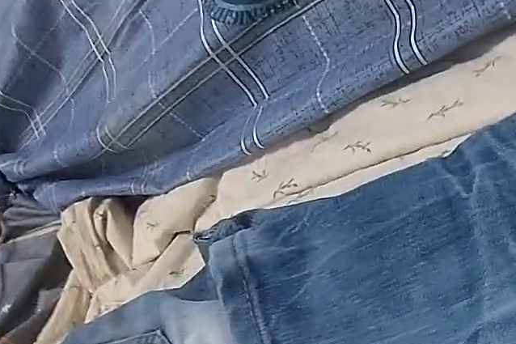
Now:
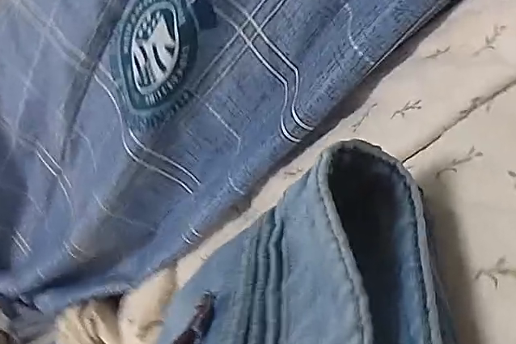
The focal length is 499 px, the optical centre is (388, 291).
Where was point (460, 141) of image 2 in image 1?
out of view
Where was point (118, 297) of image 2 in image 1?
[141, 199]
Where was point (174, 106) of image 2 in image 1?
[269, 9]
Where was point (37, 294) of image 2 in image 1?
[44, 182]
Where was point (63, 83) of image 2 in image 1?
out of view
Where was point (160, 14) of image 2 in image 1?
out of view
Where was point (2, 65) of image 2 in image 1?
out of view
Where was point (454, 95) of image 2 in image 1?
out of view
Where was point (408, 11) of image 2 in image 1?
out of view
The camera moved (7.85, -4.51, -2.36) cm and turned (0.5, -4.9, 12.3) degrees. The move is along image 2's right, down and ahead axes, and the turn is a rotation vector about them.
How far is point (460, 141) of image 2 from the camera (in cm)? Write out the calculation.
In image 1: out of view, so can't triangulate
Depth ≈ 24.5 cm
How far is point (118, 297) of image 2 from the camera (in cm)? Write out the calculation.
In image 1: (141, 199)
Lens distortion: too large to triangulate
Depth ≈ 54.5 cm
